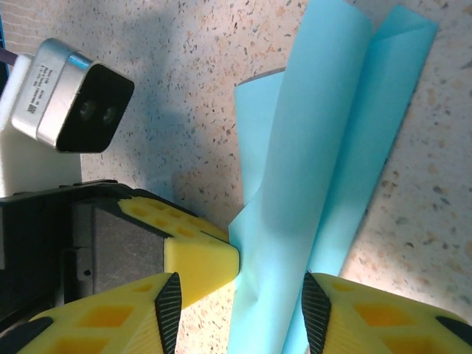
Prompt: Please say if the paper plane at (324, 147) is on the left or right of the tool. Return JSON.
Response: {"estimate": "right"}

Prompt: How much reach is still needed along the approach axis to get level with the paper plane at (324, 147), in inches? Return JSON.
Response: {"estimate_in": 1.0}

